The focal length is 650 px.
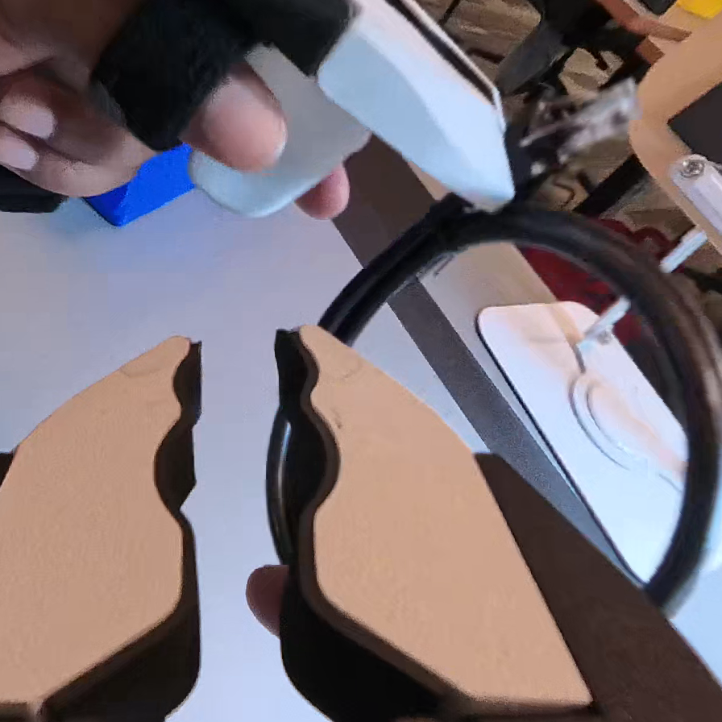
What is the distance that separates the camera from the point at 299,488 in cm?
12.1

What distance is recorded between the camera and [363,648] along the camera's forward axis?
6.7 cm

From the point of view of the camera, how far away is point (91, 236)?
13.78 inches

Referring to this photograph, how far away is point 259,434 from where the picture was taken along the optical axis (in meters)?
0.34

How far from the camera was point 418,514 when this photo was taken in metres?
0.09

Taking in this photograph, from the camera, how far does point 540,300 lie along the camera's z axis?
0.59m

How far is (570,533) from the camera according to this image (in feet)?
0.28

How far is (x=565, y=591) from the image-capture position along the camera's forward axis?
0.256 feet

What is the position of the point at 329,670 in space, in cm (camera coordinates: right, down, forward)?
(-0.4, 3.4, 7.0)

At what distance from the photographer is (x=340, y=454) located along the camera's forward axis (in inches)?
3.71

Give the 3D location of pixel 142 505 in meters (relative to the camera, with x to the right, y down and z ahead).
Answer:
(-0.029, 0.019, 0.081)
